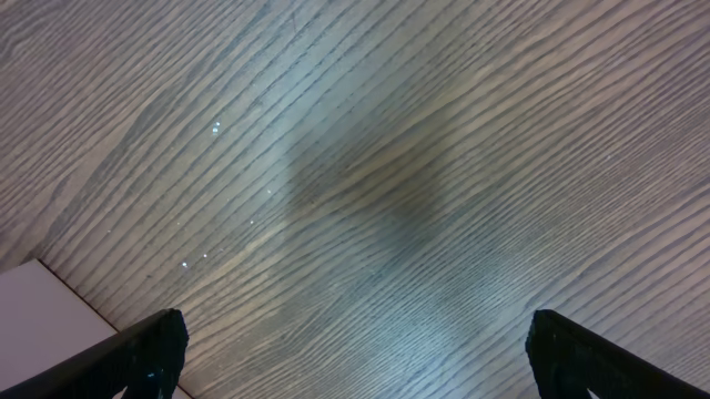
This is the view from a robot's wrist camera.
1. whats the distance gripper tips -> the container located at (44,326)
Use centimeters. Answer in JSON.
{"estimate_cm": 25.7}
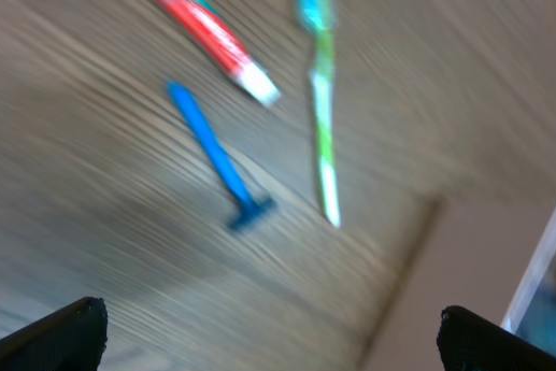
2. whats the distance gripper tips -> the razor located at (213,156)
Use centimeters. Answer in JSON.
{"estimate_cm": 17.1}
